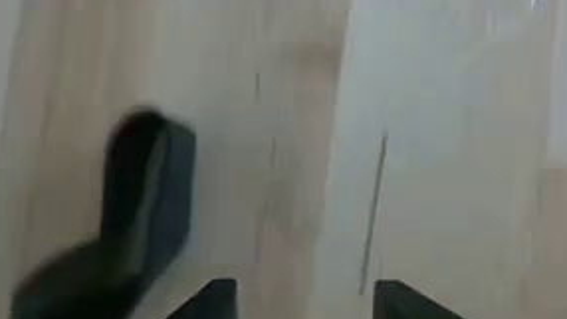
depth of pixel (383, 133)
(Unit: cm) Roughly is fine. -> 14 cm
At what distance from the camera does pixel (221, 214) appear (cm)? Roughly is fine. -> 14 cm
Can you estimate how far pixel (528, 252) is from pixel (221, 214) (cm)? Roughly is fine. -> 7 cm
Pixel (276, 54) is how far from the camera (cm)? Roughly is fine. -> 15 cm
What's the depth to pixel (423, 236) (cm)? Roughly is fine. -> 14 cm
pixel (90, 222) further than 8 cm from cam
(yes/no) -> Yes
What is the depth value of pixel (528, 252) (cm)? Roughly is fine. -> 14 cm
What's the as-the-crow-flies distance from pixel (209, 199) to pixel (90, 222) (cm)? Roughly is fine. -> 3 cm
